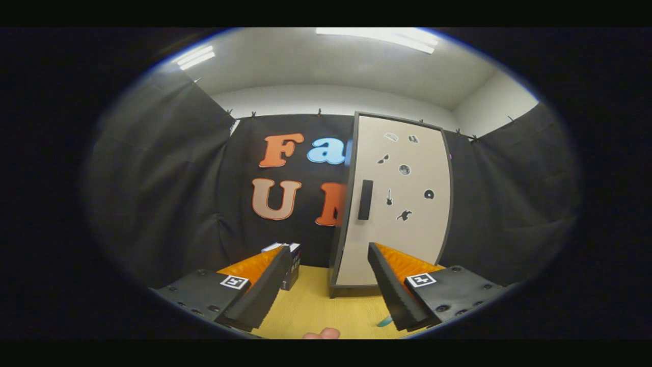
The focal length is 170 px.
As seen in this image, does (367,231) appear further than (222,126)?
No

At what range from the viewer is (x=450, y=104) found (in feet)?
6.203

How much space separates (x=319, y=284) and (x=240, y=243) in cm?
62.7

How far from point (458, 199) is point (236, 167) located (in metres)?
1.603

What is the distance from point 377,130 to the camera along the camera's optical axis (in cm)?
56.4

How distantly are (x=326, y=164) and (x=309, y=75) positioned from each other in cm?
198.7

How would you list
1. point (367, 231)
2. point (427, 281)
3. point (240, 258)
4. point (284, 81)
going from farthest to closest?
point (284, 81) → point (240, 258) → point (367, 231) → point (427, 281)

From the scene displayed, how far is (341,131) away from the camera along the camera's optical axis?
3.630ft

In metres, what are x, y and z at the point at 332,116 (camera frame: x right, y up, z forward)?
(0.027, 0.642, 1.166)

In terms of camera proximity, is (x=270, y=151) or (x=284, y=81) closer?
(x=270, y=151)

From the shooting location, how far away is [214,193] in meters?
0.937

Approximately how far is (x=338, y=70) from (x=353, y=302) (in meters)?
2.779

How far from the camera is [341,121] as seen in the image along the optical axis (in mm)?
1142

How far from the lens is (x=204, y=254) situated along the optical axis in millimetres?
764

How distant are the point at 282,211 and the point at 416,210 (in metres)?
0.753

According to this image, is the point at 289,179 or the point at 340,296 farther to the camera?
the point at 289,179

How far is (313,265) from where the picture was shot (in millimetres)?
921

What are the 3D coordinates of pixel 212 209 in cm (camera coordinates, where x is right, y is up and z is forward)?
(-77.4, -14.6, 90.5)

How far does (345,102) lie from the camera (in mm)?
1995

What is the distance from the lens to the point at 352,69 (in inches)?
68.19

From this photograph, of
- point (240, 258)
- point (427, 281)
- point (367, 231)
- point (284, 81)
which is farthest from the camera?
point (284, 81)

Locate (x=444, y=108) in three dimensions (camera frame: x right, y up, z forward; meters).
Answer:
(2.029, 1.638, 2.031)

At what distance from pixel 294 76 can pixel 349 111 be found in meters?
1.127
